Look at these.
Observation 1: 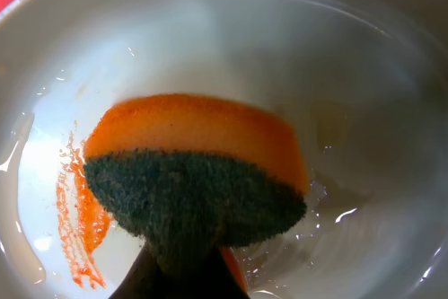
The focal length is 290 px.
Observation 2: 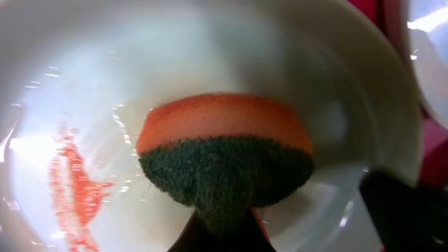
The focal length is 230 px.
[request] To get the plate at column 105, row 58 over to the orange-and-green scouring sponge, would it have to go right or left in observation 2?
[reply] Right
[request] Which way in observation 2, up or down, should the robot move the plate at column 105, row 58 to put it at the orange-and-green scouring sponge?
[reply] Down
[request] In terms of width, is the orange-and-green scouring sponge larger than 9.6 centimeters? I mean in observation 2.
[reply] No
